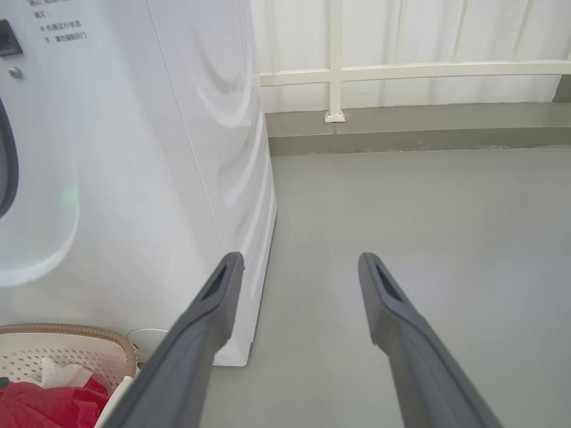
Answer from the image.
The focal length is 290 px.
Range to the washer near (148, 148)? 8.9 inches
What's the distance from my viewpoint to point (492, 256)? 24.1 inches
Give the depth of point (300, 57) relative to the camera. 43.0 inches
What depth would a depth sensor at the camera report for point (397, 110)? 46.1 inches
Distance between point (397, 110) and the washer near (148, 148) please 45.1 inches
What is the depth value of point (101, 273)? 12.7 inches
